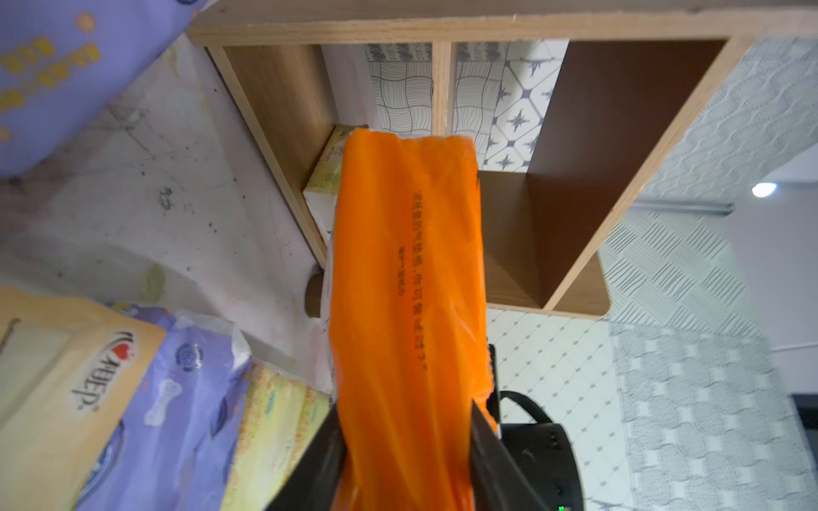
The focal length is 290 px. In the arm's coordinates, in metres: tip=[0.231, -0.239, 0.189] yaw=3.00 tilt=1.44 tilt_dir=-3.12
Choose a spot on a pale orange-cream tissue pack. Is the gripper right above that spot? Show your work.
Pale orange-cream tissue pack: pixel (78, 354)
Spot straight below the gripper: (96, 377)
Offset right in the image ≈ -0.003 m
Offset up in the image ≈ 0.013 m
Image right, in the arm's axes = (cos(yaw), sin(yaw)) = (cos(3.00), sin(3.00)) = (-0.990, 0.141)
Image up, in the arm's axes = (-sin(yaw), cos(yaw)) = (-0.141, -0.990)
Move = offset right * image right + offset up * image up = -0.003 * (-0.990, 0.141) + 0.013 * (-0.141, -0.990) = (0.001, -0.013) m
Target = tip + move = (0.231, -0.239) + (0.001, -0.013) = (0.232, -0.252) m
Distance to move = sqrt(0.001^2 + (-0.013)^2) = 0.013 m
Lined up (within 0.02 m)? 0.013 < 0.02, so yes
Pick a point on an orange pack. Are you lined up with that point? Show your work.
Orange pack: pixel (407, 311)
Spot straight below the gripper: (96, 377)
Offset right in the image ≈ 0.000 m
Offset up in the image ≈ 0.034 m
Image right, in the arm's axes = (cos(yaw), sin(yaw)) = (cos(3.00), sin(3.00)) = (-0.990, 0.141)
Image up, in the arm's axes = (-sin(yaw), cos(yaw)) = (-0.141, -0.990)
Move = offset right * image right + offset up * image up = 0.000 * (-0.990, 0.141) + 0.034 * (-0.141, -0.990) = (-0.005, -0.034) m
Target = tip + move = (0.231, -0.239) + (-0.005, -0.034) = (0.226, -0.273) m
Distance to move = sqrt((-0.005)^2 + (-0.034)^2) = 0.034 m
Lined up (within 0.02 m)? 0.034 >= 0.02, so no
